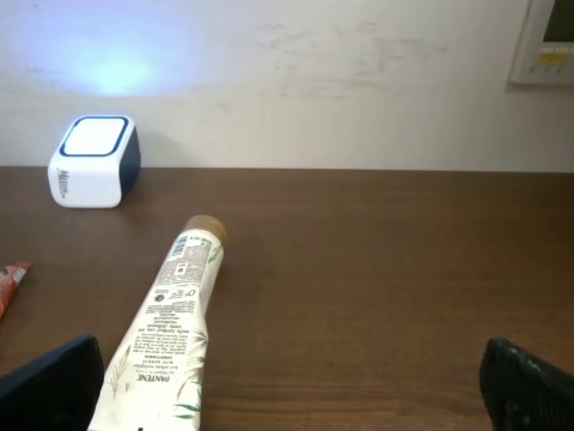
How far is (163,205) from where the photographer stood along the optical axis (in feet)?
1.704

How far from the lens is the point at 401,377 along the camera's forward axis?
28.7 centimetres

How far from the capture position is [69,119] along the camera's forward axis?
59.3 centimetres

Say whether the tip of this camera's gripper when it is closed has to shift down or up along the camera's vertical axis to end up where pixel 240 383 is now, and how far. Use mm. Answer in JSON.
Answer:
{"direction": "down", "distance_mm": 87}

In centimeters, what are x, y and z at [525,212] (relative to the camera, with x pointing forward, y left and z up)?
(52.2, -32.4, 0.4)

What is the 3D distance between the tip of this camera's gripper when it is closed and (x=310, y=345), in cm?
23.0

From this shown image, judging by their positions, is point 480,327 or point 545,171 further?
point 545,171

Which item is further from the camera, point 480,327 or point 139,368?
point 480,327

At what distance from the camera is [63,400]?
0.263ft

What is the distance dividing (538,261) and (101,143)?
1.802ft

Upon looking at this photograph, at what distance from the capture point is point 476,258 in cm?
42.6

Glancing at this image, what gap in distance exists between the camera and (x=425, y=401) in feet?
0.888

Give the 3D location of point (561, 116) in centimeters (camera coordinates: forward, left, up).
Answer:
(59.7, -42.9, 15.4)

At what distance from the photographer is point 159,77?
564mm

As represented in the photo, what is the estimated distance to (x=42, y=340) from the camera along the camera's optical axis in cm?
31.3

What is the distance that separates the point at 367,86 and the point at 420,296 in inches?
13.29

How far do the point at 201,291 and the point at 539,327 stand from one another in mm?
292

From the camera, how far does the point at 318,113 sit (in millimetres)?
592

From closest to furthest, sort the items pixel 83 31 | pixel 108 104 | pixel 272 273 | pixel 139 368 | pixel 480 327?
pixel 139 368 → pixel 480 327 → pixel 272 273 → pixel 83 31 → pixel 108 104

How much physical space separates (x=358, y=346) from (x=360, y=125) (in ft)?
1.262

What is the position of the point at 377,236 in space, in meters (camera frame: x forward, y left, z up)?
(0.459, -0.107, -0.025)

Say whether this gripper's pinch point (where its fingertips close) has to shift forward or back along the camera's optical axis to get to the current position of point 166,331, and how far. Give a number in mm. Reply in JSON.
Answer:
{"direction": "forward", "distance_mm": 183}

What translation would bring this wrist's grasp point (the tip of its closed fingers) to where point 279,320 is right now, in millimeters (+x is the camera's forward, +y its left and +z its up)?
(242, 7, -56)

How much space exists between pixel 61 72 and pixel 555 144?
2.527ft

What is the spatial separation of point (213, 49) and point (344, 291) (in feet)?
1.270

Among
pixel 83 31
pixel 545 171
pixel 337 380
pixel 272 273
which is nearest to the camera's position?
pixel 337 380

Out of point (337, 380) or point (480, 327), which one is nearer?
point (337, 380)
